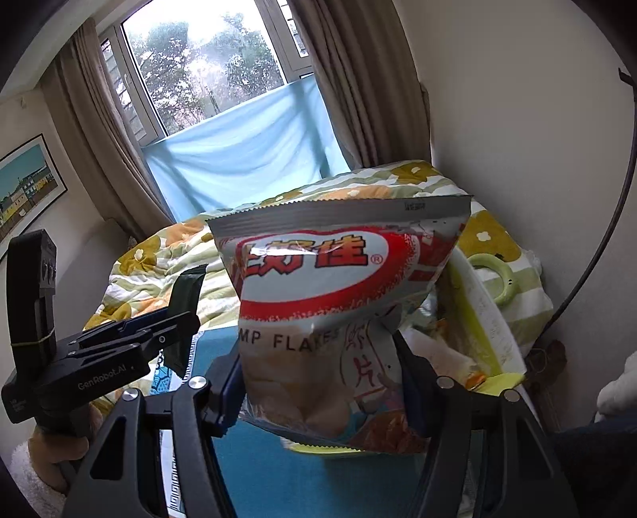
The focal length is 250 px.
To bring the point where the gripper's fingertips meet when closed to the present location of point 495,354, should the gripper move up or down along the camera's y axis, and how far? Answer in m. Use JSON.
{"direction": "down", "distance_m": 0.058}

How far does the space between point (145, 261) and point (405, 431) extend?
1.37 m

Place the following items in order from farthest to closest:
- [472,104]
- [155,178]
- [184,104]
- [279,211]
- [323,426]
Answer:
[155,178] > [184,104] > [472,104] > [279,211] > [323,426]

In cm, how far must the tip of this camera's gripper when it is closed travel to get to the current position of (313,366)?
6.0

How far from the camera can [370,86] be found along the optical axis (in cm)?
99.0

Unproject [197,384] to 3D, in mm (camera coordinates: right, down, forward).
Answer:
(-42, 39, 72)

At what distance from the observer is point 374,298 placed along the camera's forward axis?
0.244ft

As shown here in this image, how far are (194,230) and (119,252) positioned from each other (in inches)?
23.63

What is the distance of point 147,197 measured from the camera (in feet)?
3.91

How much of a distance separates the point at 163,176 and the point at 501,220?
6.280 feet

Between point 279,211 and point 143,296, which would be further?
point 143,296

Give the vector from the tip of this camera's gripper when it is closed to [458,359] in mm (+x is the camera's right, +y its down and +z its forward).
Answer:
(153, 60, 99)

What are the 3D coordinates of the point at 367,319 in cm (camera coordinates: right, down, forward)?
(1.6, 1.6, 7.9)

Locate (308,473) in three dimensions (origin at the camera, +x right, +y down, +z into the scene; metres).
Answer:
(-0.015, 0.284, 0.260)

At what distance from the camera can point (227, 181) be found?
1.42m

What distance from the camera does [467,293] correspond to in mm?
280

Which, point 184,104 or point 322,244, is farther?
point 184,104

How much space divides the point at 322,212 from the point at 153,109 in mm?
1719

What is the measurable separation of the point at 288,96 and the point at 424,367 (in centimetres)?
149.8

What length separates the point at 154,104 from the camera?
1013 millimetres

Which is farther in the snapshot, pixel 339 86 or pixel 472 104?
pixel 339 86

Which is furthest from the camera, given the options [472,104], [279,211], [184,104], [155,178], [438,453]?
[155,178]

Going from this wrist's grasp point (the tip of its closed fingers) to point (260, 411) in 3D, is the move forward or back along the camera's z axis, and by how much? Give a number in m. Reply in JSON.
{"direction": "back", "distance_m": 0.053}

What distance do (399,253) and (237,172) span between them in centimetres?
154.7

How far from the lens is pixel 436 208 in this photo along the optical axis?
0.08 meters

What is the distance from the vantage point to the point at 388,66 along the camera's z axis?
0.90m

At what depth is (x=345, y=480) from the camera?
0.765 ft
